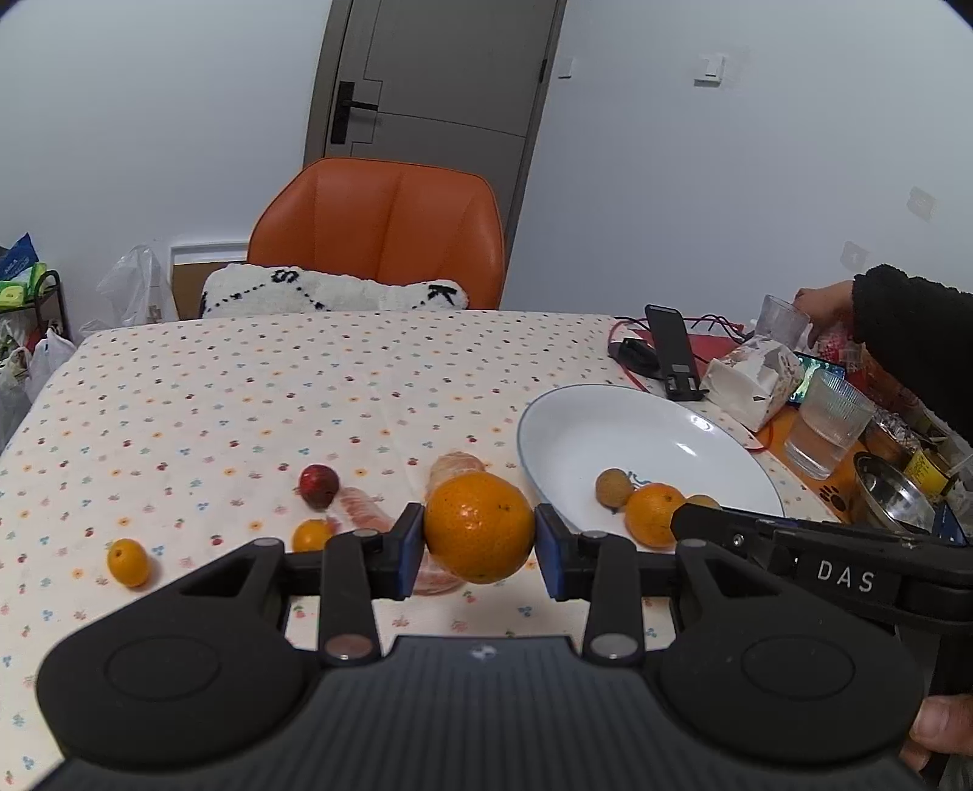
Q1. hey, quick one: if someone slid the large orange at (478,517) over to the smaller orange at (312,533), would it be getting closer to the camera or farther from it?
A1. farther

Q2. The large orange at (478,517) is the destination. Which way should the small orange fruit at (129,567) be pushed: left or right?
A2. right

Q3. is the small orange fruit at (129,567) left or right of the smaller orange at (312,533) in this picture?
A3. left

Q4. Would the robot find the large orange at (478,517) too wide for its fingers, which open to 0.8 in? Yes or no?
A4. yes

